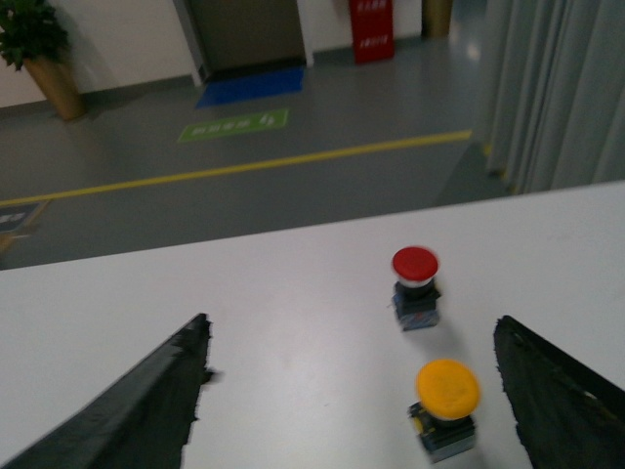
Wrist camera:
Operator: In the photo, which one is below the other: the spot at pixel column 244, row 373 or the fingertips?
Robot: The spot at pixel column 244, row 373
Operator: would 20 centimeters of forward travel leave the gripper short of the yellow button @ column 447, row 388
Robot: No
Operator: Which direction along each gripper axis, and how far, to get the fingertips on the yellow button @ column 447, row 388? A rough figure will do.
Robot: 7 centimeters to the right, 13 centimeters down and 8 centimeters forward
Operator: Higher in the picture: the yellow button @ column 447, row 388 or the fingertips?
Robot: The fingertips
